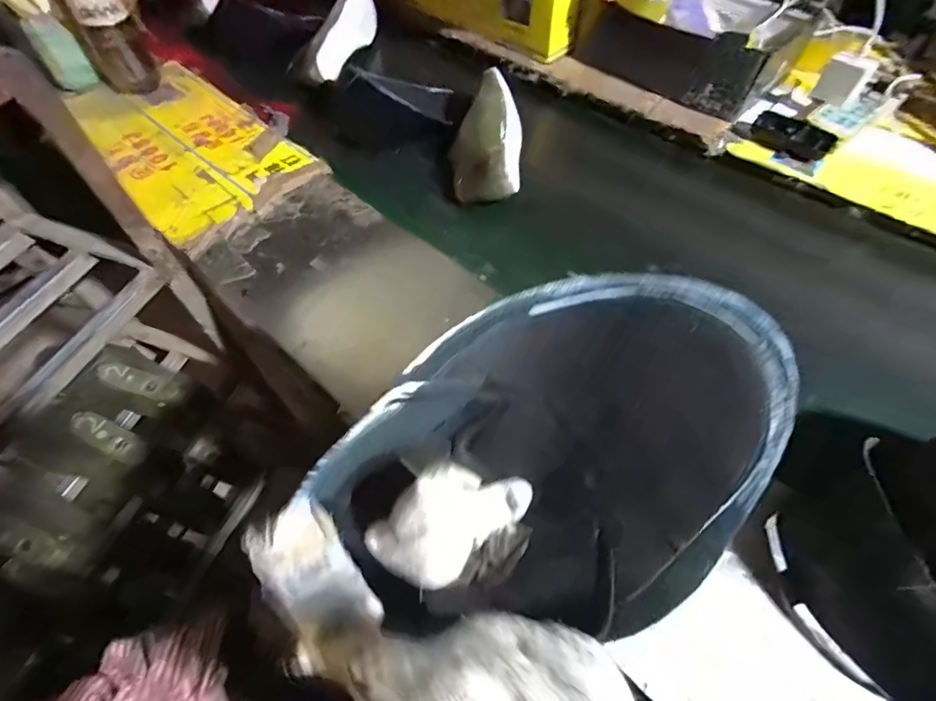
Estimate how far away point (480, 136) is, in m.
0.626
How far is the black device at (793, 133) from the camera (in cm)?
66.0
